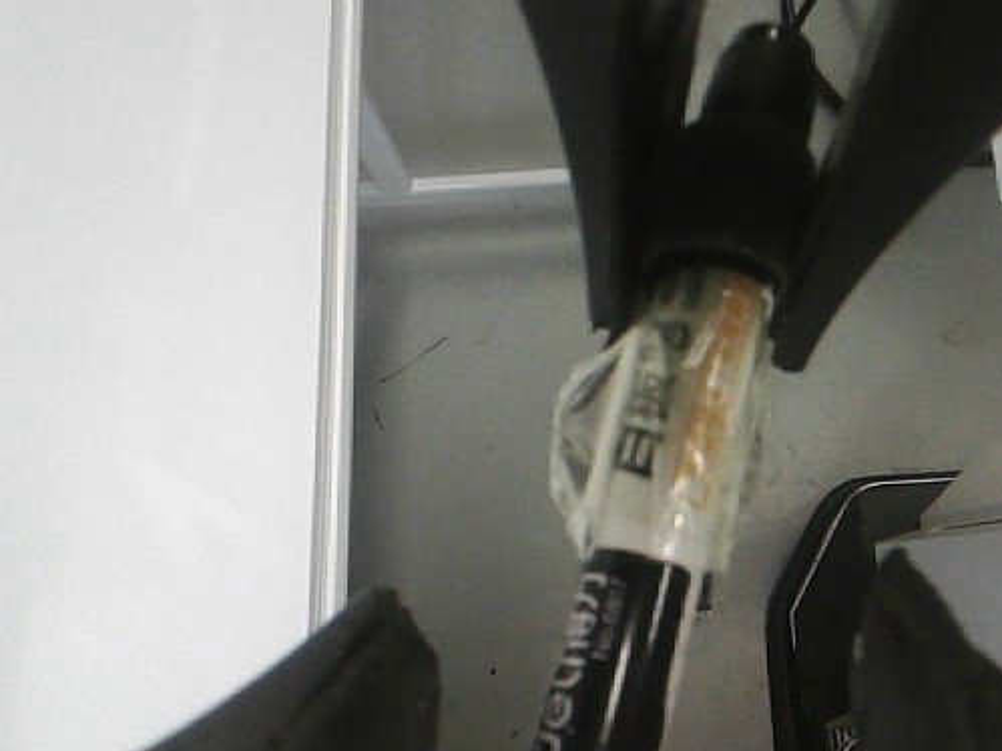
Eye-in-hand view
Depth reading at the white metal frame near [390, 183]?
1.087 m.
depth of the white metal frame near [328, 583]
0.404 m.
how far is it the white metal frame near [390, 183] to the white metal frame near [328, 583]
0.777 m.
